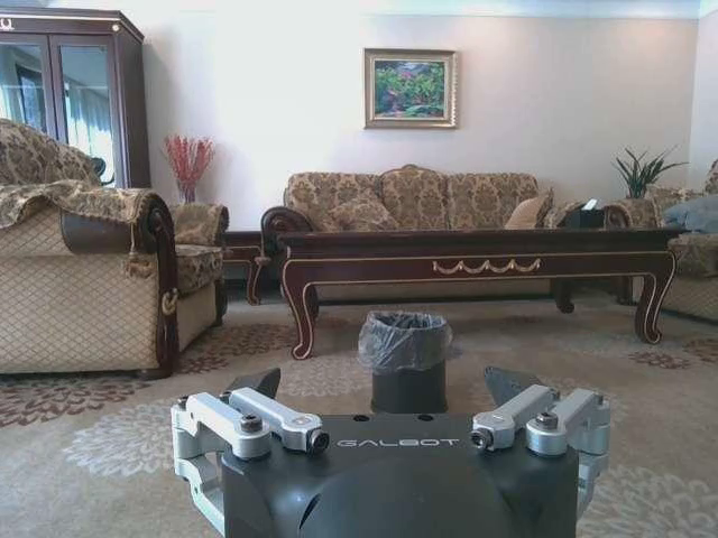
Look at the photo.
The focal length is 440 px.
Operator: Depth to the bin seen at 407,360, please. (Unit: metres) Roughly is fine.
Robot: 1.2 m
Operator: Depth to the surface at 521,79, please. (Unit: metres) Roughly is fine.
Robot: 3.8 m
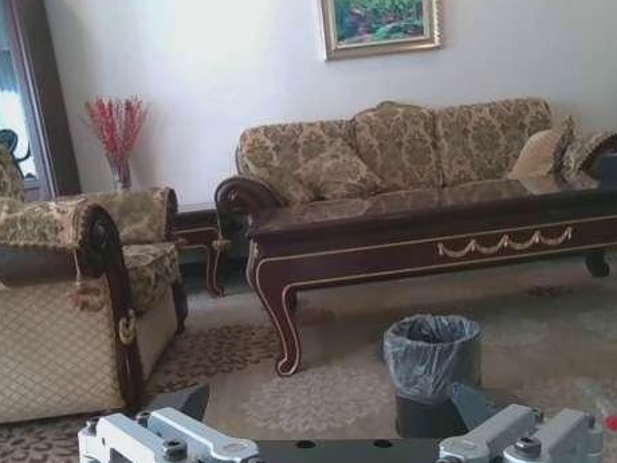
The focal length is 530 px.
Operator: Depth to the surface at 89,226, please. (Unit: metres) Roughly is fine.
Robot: 1.4 m
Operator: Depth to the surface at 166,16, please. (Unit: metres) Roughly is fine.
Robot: 3.6 m
